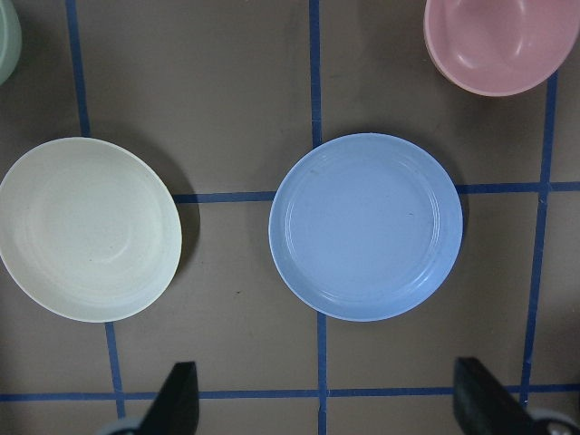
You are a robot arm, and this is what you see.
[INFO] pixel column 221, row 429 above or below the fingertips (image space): below
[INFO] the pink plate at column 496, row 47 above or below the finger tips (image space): above
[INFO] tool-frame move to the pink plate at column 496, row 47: right by 189 mm; up by 196 mm; forward by 279 mm
